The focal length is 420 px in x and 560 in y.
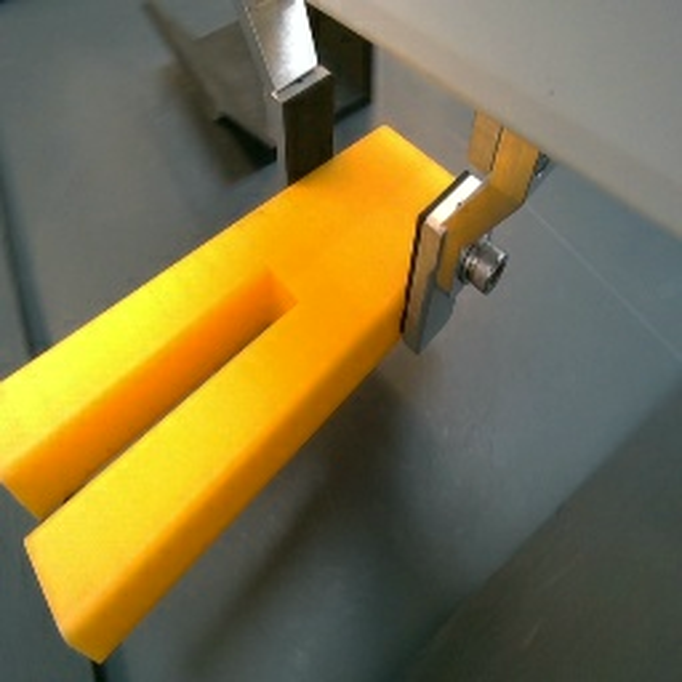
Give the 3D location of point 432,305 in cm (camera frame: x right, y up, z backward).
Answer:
(2.7, 0.8, -11.4)

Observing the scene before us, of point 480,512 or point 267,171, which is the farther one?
point 267,171

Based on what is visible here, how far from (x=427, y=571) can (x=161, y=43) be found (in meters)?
0.339

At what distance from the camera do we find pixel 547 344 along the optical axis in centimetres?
19.3

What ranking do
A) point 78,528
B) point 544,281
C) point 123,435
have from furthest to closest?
point 544,281, point 123,435, point 78,528

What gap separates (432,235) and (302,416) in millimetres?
46

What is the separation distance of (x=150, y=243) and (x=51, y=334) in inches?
2.38

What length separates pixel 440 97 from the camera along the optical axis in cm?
27.7

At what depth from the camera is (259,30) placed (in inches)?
4.71

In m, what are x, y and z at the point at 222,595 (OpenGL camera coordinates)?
(-0.041, -0.071, -0.155)

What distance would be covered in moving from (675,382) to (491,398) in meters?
0.081

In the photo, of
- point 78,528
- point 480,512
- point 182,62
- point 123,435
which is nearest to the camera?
point 78,528

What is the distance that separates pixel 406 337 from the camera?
0.126m

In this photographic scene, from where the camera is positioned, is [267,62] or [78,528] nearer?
[78,528]

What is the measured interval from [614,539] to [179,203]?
24.0 centimetres

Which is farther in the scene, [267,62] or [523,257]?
[523,257]

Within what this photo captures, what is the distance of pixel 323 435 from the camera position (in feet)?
0.591

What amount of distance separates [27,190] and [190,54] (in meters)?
0.120

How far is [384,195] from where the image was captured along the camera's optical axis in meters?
0.141

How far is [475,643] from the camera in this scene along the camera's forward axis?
0.421 feet

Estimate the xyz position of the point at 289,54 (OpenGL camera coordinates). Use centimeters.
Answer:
(-1.3, 6.6, -12.7)

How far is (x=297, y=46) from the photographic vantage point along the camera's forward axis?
5.02 inches

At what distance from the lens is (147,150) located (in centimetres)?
26.8
